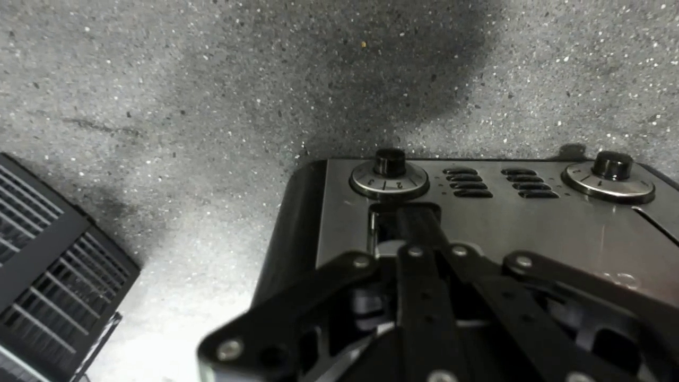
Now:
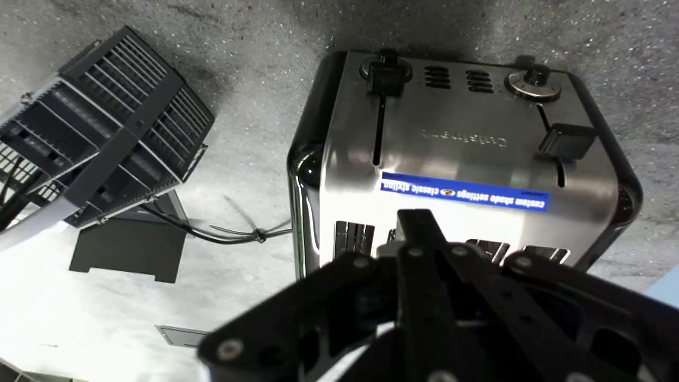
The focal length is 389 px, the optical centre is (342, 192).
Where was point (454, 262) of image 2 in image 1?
on the gripper
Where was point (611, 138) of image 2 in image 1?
out of view
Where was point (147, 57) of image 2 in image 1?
[30, 193]
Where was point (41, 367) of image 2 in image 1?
out of view
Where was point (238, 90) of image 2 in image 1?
[173, 228]
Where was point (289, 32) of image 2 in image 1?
[241, 141]
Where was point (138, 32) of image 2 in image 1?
[21, 160]
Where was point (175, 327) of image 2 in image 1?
out of view
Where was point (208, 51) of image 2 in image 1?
[126, 177]
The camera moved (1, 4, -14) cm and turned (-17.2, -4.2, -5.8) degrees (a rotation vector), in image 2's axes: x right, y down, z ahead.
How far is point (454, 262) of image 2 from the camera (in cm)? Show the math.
Same point in image 1: it moves with the camera, so can't triangulate
Estimated depth ≈ 12.2 cm
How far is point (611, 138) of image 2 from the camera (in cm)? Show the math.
Same point in image 1: out of view, so can't triangulate
Estimated depth ≈ 33.1 cm
